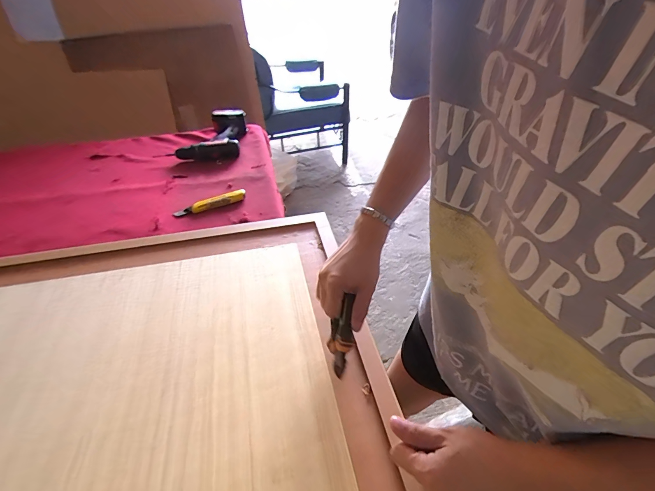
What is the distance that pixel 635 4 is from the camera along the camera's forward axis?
14.4 centimetres

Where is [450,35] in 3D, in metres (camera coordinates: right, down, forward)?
(0.093, -0.158, 0.249)

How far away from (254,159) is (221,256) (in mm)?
432

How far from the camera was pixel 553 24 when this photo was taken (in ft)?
0.58

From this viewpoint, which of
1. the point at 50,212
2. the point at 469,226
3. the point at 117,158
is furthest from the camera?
the point at 117,158

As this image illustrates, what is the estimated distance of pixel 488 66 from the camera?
0.23 meters

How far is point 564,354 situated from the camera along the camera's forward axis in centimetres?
23.9

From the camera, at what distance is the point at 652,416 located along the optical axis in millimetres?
205

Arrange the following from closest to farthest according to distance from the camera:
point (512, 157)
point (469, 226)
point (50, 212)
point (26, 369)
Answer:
1. point (512, 157)
2. point (469, 226)
3. point (26, 369)
4. point (50, 212)

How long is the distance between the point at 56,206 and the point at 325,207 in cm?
148.4

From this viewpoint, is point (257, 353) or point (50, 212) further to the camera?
point (50, 212)

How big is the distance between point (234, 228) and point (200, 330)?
24.3cm

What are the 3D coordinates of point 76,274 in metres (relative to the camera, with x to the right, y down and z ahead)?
(-0.467, 0.055, 0.613)

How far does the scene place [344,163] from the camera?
8.214 ft

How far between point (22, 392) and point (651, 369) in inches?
26.34

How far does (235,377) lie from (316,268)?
0.787ft

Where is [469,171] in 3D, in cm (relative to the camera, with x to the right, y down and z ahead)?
(12.2, -6.4, 28.4)

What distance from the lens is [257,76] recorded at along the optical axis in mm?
1886

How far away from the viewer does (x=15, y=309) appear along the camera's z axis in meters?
0.54

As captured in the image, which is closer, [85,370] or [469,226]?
[469,226]

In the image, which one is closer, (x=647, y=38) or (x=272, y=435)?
(x=647, y=38)

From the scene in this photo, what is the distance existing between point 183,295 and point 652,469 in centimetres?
59.7

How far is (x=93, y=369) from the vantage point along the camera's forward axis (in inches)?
18.90
